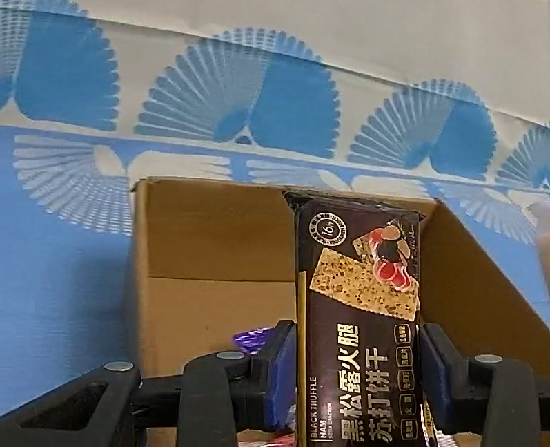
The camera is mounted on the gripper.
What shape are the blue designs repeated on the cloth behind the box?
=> Fan-shaped
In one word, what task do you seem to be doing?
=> Packing
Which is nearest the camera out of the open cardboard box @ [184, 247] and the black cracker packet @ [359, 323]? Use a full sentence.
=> Of the open cardboard box @ [184, 247] and the black cracker packet @ [359, 323], the camera is closer to the black cracker packet.
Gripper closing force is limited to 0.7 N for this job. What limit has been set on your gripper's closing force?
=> My gripper's closing force is limited to 0.7 N.
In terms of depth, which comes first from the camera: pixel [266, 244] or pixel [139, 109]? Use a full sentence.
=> Checking pixel [266, 244] against pixel [139, 109], the one with less depth is pixel [266, 244].
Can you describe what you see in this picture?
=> A dark packet of crackers is held between two black and blue gripper fingers in front of an open cardboard box, with a blue and white patterned cloth behind.
